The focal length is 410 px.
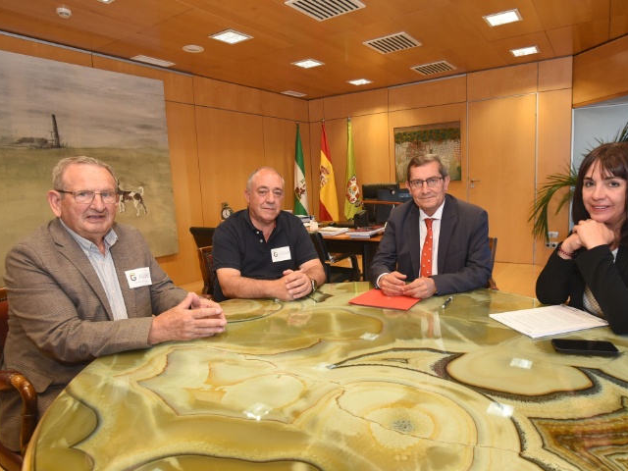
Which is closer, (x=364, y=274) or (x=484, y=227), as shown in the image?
(x=484, y=227)

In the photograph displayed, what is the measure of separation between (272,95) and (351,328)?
6.50 m

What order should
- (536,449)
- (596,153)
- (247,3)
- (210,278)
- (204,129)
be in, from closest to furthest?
(536,449), (596,153), (210,278), (247,3), (204,129)

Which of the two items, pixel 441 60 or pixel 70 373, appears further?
pixel 441 60

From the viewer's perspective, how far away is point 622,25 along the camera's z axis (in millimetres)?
4270

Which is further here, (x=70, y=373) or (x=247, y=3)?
(x=247, y=3)

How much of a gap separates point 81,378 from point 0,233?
4027mm

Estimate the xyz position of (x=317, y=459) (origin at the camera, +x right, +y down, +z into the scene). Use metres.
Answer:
(0.01, 0.40, 0.74)

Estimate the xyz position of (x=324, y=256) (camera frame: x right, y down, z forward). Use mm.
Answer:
(87, 163, 3198)

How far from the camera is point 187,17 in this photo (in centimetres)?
394

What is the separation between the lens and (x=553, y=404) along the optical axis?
0.83m

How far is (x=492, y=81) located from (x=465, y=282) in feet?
17.4

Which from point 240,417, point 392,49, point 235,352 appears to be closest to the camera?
point 240,417

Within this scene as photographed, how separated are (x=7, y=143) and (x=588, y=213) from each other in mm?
5015

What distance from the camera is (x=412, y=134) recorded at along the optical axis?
6.80 metres

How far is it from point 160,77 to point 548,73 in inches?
209

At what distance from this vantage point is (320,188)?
7584mm

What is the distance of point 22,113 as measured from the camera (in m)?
4.42

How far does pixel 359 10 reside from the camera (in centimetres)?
384

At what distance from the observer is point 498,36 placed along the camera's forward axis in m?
4.61

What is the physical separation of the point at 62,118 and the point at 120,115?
0.64 metres

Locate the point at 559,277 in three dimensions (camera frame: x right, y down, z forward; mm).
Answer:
(964, 163, 1542)

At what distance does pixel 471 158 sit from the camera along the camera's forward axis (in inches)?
249
